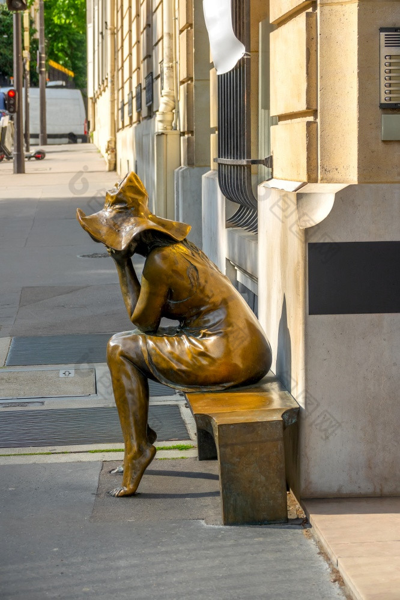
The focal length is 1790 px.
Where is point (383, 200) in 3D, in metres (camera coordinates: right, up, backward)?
(0.84, 0.46, -8.21)

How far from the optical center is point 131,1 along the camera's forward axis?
137 ft

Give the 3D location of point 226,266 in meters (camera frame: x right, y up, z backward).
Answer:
(0.22, 0.28, -15.04)

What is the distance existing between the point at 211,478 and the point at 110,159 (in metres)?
51.1

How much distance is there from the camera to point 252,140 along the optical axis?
13.4 meters

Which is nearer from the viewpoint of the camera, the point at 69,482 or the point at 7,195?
the point at 69,482

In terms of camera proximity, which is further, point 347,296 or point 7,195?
point 7,195

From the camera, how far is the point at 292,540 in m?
7.80

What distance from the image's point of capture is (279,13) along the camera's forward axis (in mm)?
9738

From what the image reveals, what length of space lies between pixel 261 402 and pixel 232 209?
6726 mm

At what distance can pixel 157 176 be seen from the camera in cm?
2716

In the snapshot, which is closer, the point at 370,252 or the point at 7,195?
the point at 370,252

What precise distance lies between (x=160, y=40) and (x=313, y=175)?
1895cm

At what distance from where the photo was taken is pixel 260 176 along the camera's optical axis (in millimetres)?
13311

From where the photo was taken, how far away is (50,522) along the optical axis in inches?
325

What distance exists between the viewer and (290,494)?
352 inches

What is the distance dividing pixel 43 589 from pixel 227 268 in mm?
8176

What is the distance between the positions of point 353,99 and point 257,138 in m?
5.18

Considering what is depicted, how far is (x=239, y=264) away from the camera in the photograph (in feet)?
44.7

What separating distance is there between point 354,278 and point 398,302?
0.82ft

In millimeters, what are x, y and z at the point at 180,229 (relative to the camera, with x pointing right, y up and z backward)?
(-97, 350, -8871)
